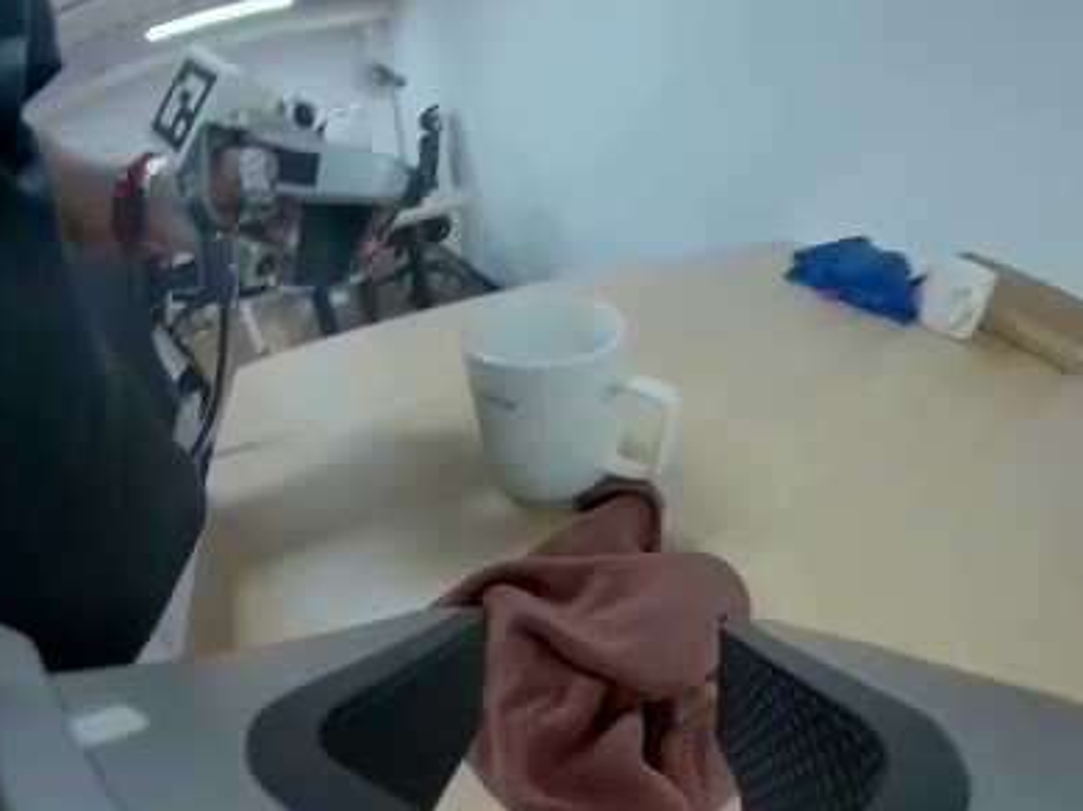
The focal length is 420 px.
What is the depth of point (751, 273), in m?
0.623
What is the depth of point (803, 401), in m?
0.329
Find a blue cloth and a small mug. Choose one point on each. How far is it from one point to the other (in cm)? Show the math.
Blue cloth: pixel (851, 276), depth ~ 52.4 cm
Small mug: pixel (548, 409), depth ~ 21.0 cm
Difference in the image plane ~ 42.5 cm
Depth difference = 52.4 - 21.0 = 31.4 cm
Straight-line distance = sqrt(difference in the image plane**2 + depth difference**2) = sqrt(42.5**2 + 31.4**2) = 52.8 cm
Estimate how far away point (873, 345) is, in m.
0.422
